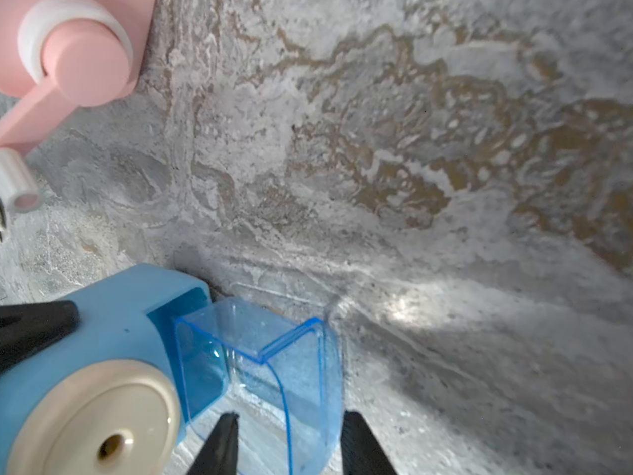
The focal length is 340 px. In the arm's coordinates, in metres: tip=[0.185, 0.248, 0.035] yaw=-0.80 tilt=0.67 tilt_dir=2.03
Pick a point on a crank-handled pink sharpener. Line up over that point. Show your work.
Crank-handled pink sharpener: pixel (48, 12)
Going straight down, the gripper lands at: (345, 378)
Error right in the picture ≈ -0.089 m
Error up in the picture ≈ 0.110 m
Picture right, in the arm's axes = (cos(yaw), sin(yaw)) = (cos(-0.80), sin(-0.80)) = (0.697, -0.717)
Picture up, in the arm's axes = (-sin(yaw), cos(yaw)) = (0.717, 0.697)
Move = error right × picture right + error up × picture up = -0.089 × (0.697, -0.717) + 0.110 × (0.717, 0.697) = (0.017, 0.140) m
Goal = tip + move = (0.185, 0.248) + (0.017, 0.140) = (0.202, 0.388) m
Length of the move = √(0.017² + 0.140²) = 0.141 m
Already lined up (within 0.02 m)? 0.141 ≥ 0.02, so no
